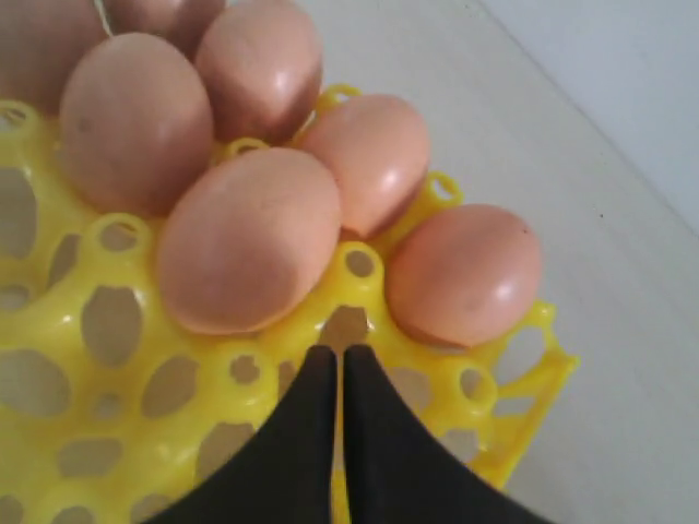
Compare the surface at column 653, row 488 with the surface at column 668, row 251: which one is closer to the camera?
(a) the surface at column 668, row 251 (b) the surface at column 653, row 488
(b)
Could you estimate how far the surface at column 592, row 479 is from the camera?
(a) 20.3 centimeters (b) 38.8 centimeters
(a)
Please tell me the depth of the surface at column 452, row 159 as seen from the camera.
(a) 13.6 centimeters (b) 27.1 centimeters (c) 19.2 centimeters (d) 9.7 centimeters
(b)
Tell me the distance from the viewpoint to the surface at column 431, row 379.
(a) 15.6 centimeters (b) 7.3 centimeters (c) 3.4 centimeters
(a)
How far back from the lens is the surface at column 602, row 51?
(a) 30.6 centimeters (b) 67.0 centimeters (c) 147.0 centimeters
(a)
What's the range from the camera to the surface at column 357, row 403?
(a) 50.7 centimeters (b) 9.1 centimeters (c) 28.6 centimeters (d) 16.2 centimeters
(b)
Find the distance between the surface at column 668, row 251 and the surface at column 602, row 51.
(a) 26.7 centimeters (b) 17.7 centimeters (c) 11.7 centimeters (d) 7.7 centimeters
(c)
